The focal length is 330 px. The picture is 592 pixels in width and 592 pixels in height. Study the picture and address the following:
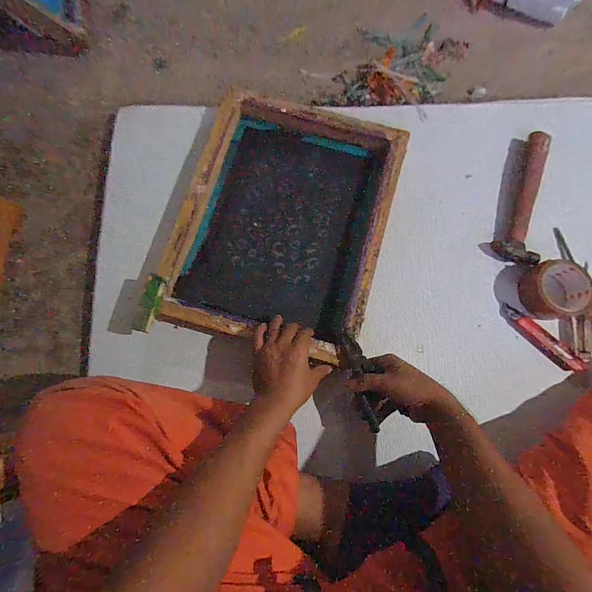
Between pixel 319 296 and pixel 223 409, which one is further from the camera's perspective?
pixel 319 296

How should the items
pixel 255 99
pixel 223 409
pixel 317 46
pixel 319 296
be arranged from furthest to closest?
pixel 317 46
pixel 255 99
pixel 319 296
pixel 223 409

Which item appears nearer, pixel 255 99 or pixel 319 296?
pixel 319 296

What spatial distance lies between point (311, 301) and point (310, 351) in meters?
0.088

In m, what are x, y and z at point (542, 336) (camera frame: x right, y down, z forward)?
(0.423, 0.070, 0.564)

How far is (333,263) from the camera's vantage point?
580 mm

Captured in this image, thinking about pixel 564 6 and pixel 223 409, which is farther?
pixel 564 6

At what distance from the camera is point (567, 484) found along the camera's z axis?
413mm

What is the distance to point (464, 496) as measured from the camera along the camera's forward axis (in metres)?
0.403

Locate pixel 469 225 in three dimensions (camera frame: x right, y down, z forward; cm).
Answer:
(31.7, -12.9, 60.1)

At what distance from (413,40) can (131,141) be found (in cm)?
63.6

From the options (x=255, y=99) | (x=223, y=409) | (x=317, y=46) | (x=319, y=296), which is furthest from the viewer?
(x=317, y=46)

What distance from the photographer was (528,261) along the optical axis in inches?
22.82

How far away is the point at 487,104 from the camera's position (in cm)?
66.0

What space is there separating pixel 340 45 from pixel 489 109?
1.134 ft

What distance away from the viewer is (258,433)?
0.474 meters

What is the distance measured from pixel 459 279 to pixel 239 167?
0.456m

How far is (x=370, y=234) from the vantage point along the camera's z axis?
574 mm

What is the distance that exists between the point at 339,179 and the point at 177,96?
1.331 feet

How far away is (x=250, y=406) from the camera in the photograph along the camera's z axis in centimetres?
48.7

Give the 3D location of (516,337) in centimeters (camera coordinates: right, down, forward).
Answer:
(38.2, 7.2, 57.0)

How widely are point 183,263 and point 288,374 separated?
10.21 inches

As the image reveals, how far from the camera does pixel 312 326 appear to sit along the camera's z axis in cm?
54.7
